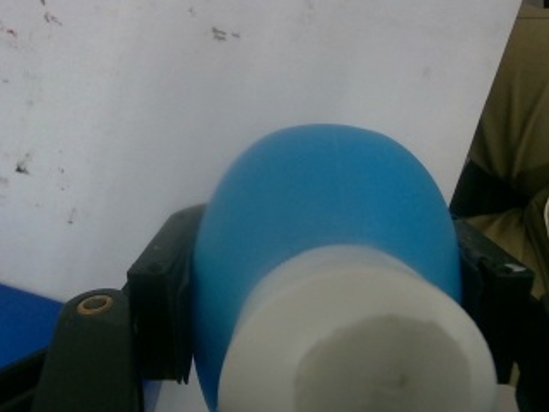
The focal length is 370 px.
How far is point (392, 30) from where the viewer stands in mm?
217

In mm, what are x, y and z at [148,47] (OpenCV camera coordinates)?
(-74, -93, 217)

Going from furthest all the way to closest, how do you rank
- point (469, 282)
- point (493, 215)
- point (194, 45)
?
point (493, 215) > point (194, 45) > point (469, 282)

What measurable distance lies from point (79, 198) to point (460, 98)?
23.9 centimetres

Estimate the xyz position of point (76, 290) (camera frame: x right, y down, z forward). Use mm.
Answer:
(-125, 54, 235)

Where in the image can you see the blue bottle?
(323, 213)

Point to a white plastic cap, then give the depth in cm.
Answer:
(366, 342), 5.5 cm

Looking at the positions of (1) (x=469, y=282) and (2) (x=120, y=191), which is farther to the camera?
(2) (x=120, y=191)

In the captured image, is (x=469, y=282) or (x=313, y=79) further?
(x=313, y=79)

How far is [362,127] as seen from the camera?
223mm

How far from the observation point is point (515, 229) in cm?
39.5

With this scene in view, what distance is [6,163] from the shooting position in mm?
225

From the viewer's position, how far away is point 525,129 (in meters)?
0.358

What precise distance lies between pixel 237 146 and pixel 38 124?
0.120m

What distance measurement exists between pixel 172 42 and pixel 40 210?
130 mm

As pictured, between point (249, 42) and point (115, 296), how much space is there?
0.603 feet

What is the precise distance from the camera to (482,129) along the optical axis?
37.9cm

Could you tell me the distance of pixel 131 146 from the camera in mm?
224

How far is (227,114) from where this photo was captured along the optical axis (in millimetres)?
222
